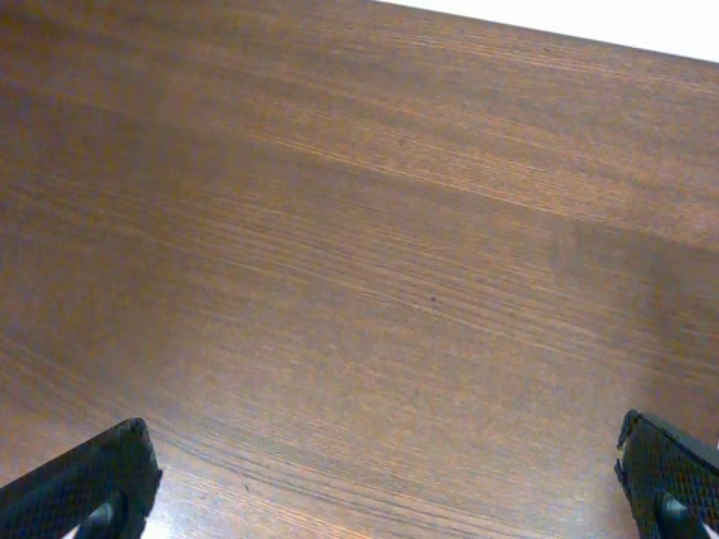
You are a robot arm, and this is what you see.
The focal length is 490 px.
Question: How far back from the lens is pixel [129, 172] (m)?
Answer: 0.453 meters

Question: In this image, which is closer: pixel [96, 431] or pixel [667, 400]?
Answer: Pixel [667, 400]

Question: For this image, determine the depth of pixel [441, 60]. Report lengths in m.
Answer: 0.411 meters

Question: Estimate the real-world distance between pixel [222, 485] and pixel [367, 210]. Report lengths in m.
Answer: 0.255 meters

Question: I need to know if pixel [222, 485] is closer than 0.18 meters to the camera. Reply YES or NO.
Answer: NO

